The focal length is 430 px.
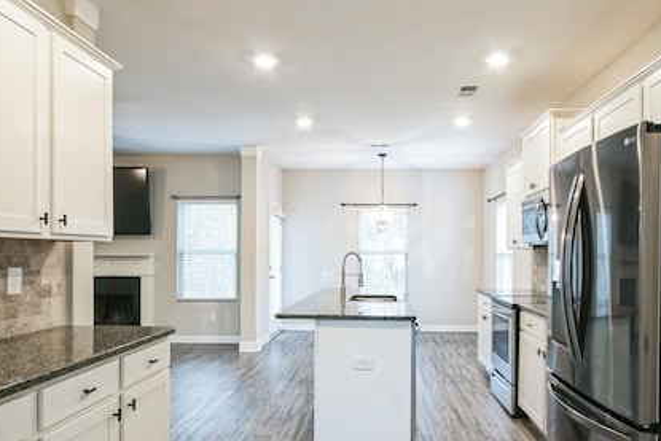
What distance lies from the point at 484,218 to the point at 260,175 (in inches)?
143

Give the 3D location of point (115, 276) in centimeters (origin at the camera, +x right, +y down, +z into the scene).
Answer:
(-298, 83, 665)

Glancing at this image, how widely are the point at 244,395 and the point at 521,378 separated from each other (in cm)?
256

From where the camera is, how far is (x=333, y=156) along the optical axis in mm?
6657

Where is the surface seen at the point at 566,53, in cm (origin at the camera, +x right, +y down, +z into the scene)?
(173, -122, 299)

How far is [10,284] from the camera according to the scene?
2274mm

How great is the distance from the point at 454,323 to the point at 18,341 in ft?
20.2

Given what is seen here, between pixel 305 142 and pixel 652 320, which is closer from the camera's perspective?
pixel 652 320

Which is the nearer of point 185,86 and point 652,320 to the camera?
point 652,320

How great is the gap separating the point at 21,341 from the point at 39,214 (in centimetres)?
60

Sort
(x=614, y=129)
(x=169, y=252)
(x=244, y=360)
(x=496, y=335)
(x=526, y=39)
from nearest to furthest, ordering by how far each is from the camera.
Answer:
(x=614, y=129) → (x=526, y=39) → (x=496, y=335) → (x=244, y=360) → (x=169, y=252)

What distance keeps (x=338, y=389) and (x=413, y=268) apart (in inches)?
181

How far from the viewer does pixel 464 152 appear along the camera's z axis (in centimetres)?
610

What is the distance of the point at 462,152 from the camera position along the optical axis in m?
6.10

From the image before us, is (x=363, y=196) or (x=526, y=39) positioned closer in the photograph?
(x=526, y=39)

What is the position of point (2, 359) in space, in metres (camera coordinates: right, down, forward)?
(-1.22, 0.54, 1.82)

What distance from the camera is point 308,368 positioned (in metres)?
5.07

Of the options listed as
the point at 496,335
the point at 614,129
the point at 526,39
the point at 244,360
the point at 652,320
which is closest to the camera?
the point at 652,320

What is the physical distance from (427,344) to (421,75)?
13.4 feet

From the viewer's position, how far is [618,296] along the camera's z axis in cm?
149

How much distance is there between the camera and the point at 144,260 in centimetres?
666

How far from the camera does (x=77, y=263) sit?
2621 mm

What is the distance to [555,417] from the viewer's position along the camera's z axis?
1.94 metres
